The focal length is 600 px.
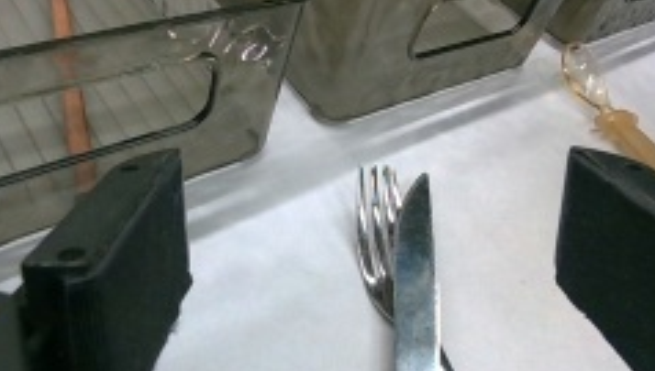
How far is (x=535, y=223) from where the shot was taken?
25.9cm

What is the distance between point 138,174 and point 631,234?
0.071 metres

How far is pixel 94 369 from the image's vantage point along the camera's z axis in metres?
0.070

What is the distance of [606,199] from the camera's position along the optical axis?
88 mm

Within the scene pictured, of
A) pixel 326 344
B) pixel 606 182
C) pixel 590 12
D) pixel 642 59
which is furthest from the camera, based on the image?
pixel 642 59

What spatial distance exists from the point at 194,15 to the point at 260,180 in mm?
84

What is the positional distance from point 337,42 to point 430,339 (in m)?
0.118

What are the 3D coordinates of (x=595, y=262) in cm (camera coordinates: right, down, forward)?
(4.1, 1.2, 9.2)

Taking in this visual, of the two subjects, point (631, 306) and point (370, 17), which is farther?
point (370, 17)

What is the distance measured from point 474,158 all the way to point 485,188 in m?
0.018

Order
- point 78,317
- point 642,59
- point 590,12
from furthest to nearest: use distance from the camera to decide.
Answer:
point 642,59, point 590,12, point 78,317

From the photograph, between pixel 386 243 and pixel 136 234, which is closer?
pixel 136 234

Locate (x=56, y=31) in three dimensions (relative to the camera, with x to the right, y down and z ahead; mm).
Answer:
(-117, -66, 253)

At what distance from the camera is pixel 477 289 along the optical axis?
0.746ft

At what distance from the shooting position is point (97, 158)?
0.601ft

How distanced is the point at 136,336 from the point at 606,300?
67mm

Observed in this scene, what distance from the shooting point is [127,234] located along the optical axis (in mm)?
75

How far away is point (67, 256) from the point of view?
2.74 inches

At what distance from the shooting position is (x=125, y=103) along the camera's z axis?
23.5 cm

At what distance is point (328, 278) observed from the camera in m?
0.214

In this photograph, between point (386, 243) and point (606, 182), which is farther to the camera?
point (386, 243)

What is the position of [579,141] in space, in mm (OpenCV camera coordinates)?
(130, -23, 308)

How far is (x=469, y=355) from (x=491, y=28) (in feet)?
0.562
